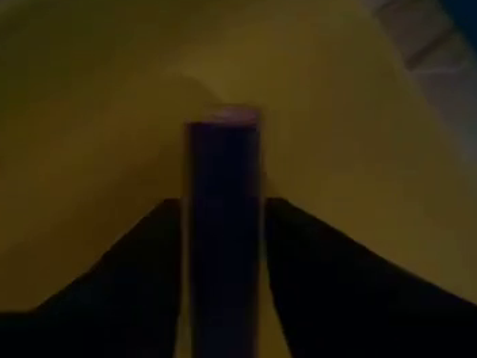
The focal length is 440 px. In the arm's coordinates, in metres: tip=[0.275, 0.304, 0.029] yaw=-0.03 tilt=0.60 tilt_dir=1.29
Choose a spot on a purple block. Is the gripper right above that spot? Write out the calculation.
Purple block: at (220, 219)
Going straight down, the gripper lands at: (223, 217)
Error right in the image ≈ -0.004 m
Error up in the image ≈ -0.001 m
Image right, in the arm's axes = (cos(yaw), sin(yaw)) = (cos(-0.03), sin(-0.03)) = (1.000, -0.030)
Image up, in the arm's axes = (-sin(yaw), cos(yaw)) = (0.030, 1.000)
Move = error right × image right + error up × image up = -0.004 × (1.000, -0.030) + (-0.001) × (0.030, 1.000) = (-0.004, -0.001) m
New position = tip + move = (0.275, 0.304) + (-0.004, -0.001) = (0.271, 0.303) m
Length of the move = √((-0.004)² + (-0.001)²) = 0.004 m
Lined up (within 0.02 m)? 0.004 < 0.02, so yes
